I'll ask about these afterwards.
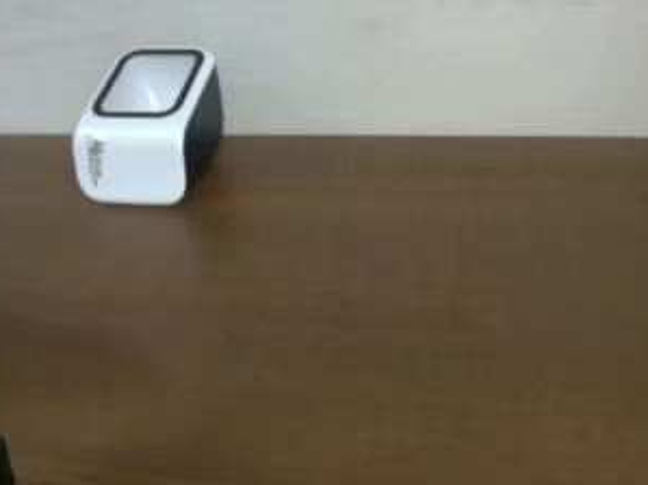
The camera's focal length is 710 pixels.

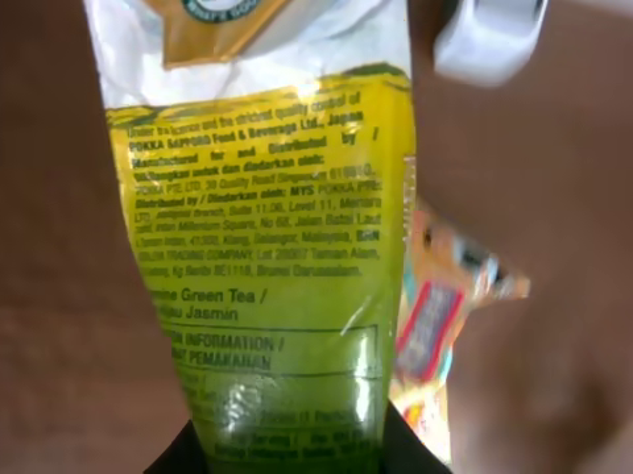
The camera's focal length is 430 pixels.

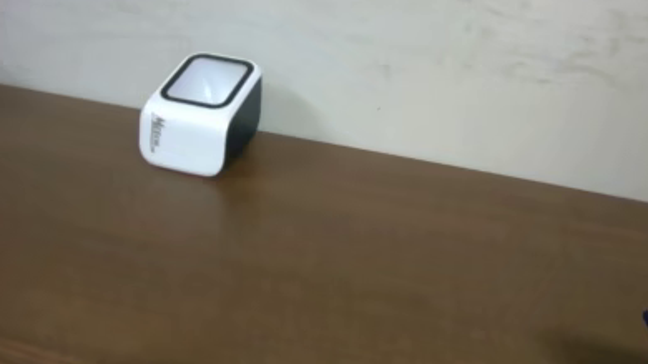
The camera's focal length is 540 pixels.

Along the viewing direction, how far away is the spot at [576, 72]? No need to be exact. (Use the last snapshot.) 22 inches
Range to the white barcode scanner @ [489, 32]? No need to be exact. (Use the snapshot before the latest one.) 17 inches
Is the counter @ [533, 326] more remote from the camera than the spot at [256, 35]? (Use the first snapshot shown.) No
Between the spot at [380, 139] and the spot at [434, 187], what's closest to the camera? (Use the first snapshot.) The spot at [434, 187]
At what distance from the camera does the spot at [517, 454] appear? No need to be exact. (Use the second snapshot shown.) 18 inches
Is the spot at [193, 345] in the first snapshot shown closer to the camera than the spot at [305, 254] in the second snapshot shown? No
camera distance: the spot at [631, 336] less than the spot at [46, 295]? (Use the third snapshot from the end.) Yes
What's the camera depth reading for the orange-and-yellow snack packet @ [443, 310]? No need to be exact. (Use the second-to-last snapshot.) 14 inches
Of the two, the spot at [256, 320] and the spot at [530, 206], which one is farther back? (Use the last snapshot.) The spot at [530, 206]
